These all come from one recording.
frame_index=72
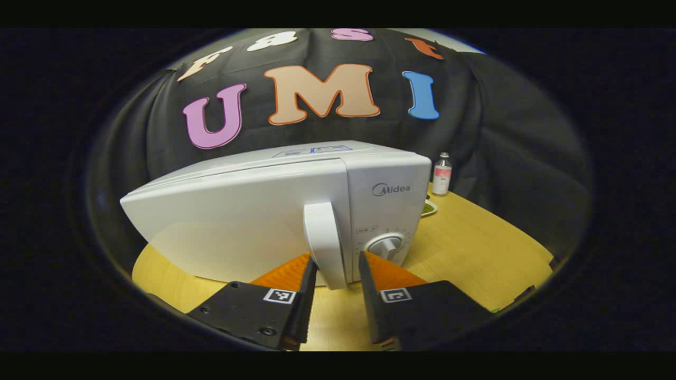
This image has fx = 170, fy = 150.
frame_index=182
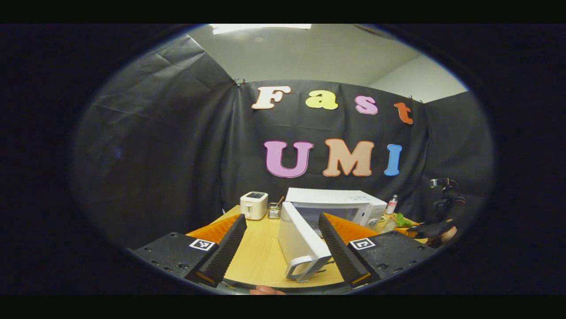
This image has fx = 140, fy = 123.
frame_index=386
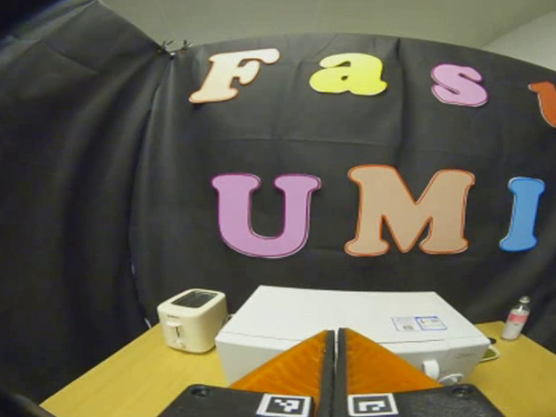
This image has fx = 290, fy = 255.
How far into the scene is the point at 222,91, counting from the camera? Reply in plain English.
0.723 metres from the camera.
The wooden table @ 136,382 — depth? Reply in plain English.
The camera is 0.357 metres from the wooden table @ 136,382.
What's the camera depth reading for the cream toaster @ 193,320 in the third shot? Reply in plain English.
Its depth is about 0.487 metres.
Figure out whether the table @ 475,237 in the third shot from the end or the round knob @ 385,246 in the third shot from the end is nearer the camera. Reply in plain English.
The round knob, I think.
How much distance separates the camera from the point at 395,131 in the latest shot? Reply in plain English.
The camera is 0.644 metres from the point at 395,131 in the latest shot.
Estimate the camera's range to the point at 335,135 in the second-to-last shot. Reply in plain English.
Around 0.832 metres.
